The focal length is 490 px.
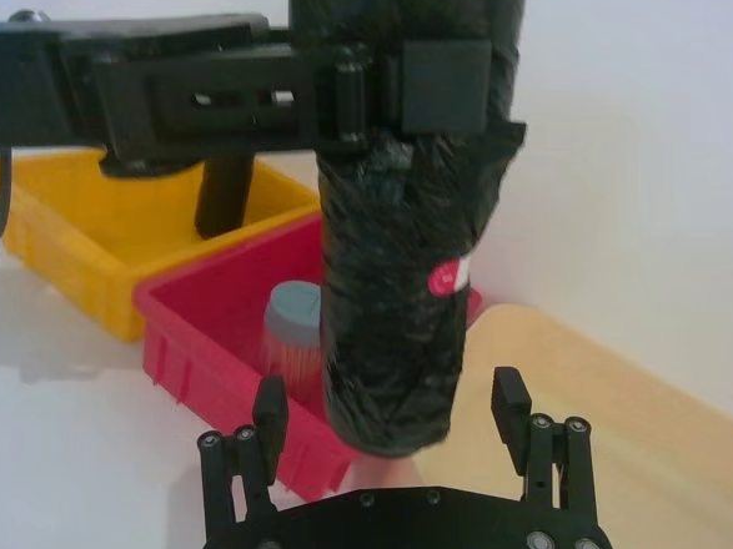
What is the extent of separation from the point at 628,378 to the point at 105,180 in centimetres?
49.8

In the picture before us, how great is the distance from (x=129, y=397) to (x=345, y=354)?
0.786ft

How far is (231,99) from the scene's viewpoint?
0.111 metres

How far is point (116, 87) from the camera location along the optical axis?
0.319ft

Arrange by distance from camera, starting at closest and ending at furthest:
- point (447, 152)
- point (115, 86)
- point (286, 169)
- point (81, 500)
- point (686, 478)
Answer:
1. point (115, 86)
2. point (447, 152)
3. point (81, 500)
4. point (686, 478)
5. point (286, 169)

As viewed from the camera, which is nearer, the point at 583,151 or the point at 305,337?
the point at 305,337

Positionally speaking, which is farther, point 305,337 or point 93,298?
point 93,298

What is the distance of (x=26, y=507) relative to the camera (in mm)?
259

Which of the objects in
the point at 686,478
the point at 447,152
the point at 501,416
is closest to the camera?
the point at 447,152

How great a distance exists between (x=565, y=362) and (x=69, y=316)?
15.87 inches

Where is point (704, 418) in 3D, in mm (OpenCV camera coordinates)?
(272, 116, 385)

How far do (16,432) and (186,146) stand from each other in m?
0.277

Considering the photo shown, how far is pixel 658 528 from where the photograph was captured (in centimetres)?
36.6

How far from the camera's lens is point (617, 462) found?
407 mm

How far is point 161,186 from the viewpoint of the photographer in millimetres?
516

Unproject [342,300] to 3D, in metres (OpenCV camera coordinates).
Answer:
(-0.007, 0.008, 0.151)

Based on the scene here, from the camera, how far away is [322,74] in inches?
4.18

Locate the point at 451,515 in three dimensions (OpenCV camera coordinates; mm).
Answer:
(17, 47, 94)

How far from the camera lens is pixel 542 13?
358mm

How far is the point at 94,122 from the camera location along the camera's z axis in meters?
0.110

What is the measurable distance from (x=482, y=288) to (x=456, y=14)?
1.241 feet

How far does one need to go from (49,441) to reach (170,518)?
8.7 centimetres

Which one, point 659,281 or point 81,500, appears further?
point 659,281
